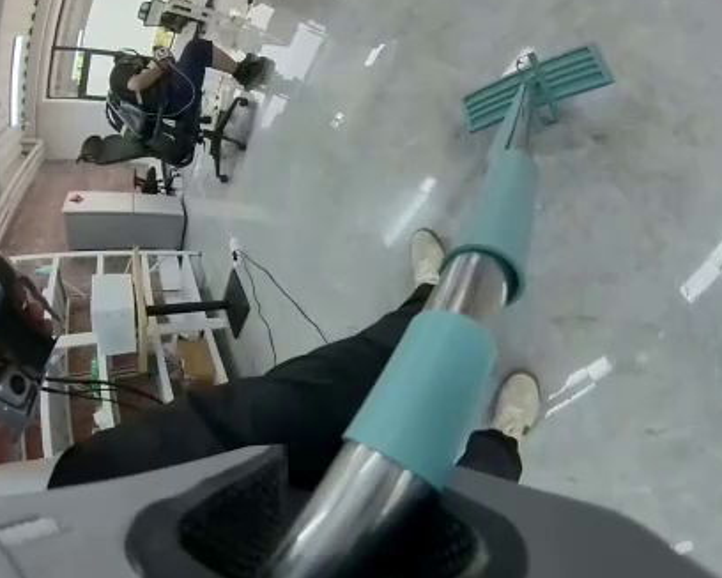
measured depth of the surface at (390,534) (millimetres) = 57
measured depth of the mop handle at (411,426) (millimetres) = 66
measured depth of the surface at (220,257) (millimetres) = 1994
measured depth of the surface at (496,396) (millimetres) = 655
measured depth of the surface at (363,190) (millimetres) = 969
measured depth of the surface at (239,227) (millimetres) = 1709
